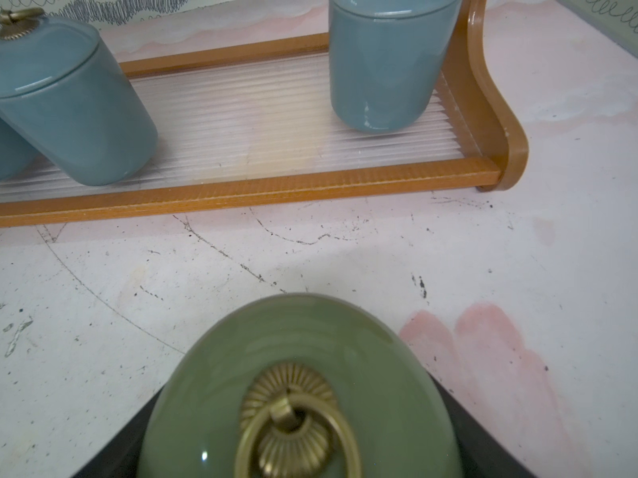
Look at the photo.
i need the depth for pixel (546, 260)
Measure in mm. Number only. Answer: 172
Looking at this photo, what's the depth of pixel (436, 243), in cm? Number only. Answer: 18.0
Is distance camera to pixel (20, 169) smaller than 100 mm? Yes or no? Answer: no
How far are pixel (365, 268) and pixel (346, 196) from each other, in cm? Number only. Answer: 4.5
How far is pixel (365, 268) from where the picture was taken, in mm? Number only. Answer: 174
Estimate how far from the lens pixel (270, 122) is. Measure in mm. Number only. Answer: 237
